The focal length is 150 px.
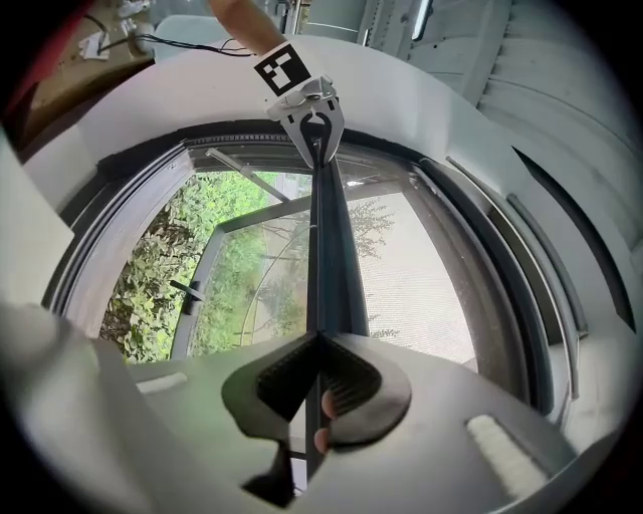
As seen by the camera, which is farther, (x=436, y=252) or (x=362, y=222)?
(x=362, y=222)

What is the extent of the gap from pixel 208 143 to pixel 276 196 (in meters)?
0.279

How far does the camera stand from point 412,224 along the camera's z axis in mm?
389

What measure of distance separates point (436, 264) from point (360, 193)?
32.4 cm

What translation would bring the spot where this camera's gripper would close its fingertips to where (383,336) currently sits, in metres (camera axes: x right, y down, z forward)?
(0.130, 0.101, 0.159)

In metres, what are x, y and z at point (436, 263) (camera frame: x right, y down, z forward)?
(0.277, 0.014, 0.312)

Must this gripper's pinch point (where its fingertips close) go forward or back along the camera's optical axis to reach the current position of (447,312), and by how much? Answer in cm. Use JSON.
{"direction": "forward", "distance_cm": 14.5}

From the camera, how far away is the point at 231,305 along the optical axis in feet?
1.298

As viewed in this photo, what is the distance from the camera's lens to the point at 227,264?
0.495 m

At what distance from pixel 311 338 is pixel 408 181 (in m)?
0.544

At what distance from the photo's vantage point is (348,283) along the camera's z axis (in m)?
0.122

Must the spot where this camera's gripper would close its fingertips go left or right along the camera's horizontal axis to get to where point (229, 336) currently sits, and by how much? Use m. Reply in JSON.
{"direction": "left", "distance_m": 0.232}

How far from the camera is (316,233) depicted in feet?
0.473

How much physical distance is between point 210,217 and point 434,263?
0.926 meters

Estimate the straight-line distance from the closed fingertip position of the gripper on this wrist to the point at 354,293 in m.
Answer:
0.044

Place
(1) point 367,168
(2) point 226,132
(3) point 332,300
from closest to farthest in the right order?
1. (3) point 332,300
2. (2) point 226,132
3. (1) point 367,168

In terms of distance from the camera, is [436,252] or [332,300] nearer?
[332,300]

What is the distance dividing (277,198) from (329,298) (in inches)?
19.70

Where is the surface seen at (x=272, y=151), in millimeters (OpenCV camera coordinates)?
(-135, -307, 380)

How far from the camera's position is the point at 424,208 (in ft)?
1.214

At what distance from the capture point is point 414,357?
6.4cm

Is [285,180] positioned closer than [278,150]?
No

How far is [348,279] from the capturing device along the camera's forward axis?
0.123 meters

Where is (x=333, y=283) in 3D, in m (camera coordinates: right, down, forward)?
(0.011, 0.021, 0.123)

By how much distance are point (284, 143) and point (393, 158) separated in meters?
0.320

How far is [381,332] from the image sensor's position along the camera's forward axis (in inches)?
10.67

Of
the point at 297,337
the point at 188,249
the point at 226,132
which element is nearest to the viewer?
the point at 297,337
